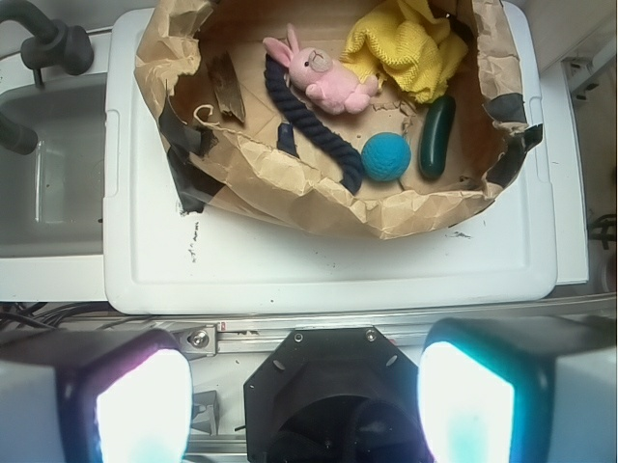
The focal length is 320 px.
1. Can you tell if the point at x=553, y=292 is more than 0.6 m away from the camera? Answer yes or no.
No.
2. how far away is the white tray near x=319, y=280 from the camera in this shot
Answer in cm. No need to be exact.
28 cm.
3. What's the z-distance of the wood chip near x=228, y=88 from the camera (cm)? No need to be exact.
28 cm.
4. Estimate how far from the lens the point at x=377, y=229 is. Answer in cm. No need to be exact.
18 cm.
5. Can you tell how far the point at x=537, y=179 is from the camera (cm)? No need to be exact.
28 cm.
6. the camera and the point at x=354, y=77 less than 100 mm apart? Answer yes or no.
No.
